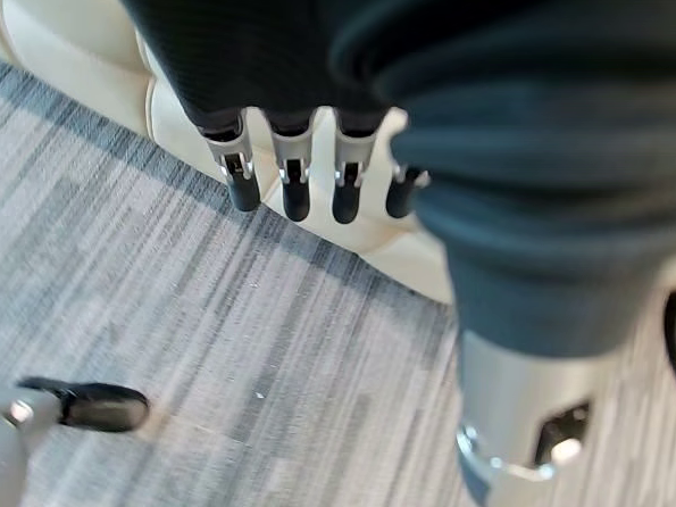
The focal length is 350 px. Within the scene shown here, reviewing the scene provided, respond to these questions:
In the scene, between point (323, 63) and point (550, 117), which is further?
point (323, 63)

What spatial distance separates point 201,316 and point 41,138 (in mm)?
378

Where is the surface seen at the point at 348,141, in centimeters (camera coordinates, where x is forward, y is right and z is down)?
(14.8, 0.4, -4.5)

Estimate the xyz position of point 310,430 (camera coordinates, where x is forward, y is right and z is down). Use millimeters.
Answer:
(606, -48, 308)

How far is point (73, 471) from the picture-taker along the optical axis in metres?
0.50

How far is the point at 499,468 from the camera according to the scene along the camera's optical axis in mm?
68

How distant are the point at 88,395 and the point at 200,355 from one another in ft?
0.50

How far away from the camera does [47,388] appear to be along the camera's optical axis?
19.84 inches

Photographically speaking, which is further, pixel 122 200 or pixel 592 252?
pixel 122 200

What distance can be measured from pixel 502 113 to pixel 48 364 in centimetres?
68.0

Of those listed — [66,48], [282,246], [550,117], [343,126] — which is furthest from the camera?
[282,246]

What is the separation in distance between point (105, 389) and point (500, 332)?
2.034 feet

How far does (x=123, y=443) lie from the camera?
530 millimetres

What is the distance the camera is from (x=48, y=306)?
1.806 feet

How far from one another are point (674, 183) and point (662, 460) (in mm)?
1289

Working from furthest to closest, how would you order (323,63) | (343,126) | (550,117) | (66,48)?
(66,48)
(343,126)
(323,63)
(550,117)

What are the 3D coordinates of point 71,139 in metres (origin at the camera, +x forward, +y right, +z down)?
(0.608, -0.433, -0.184)

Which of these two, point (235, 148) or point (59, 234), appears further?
point (59, 234)

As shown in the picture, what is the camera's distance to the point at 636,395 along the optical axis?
0.90m

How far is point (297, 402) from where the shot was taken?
0.61 meters

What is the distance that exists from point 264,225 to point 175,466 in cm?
41.6

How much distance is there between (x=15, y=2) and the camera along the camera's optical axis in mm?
447

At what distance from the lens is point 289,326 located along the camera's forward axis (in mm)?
639
